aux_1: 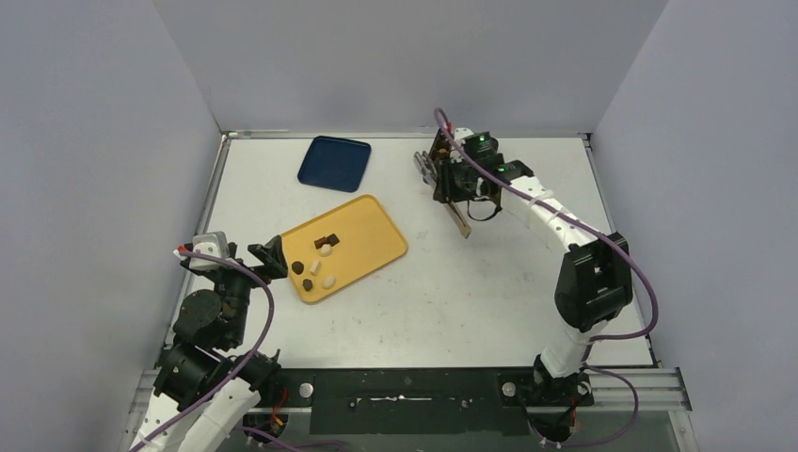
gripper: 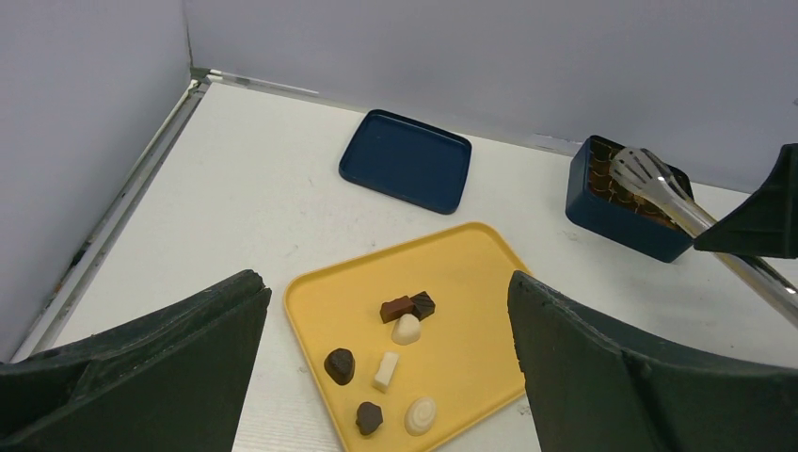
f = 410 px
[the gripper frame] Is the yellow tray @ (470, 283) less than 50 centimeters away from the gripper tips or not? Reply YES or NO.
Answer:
YES.
